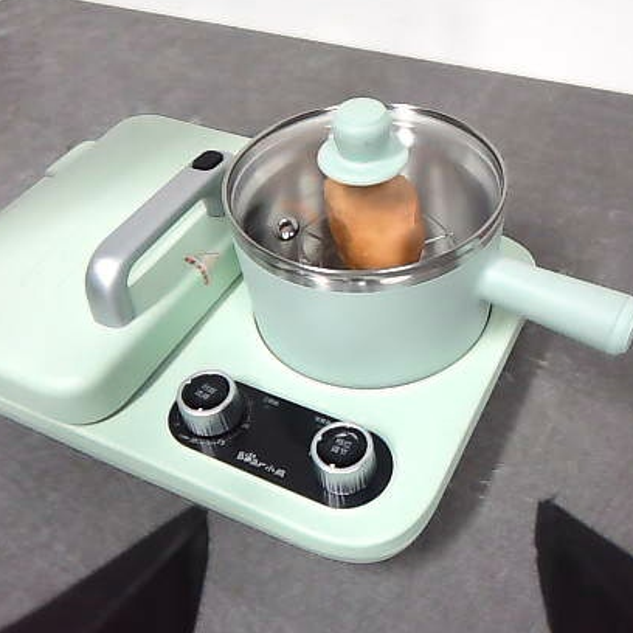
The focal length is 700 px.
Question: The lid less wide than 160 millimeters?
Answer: yes

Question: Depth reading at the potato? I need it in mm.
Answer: About 382 millimeters from the camera.

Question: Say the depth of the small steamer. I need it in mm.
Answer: The small steamer sits about 364 millimeters away.

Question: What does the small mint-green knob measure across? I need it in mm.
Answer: Around 42 millimeters across.

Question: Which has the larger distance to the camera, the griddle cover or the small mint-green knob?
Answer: the griddle cover

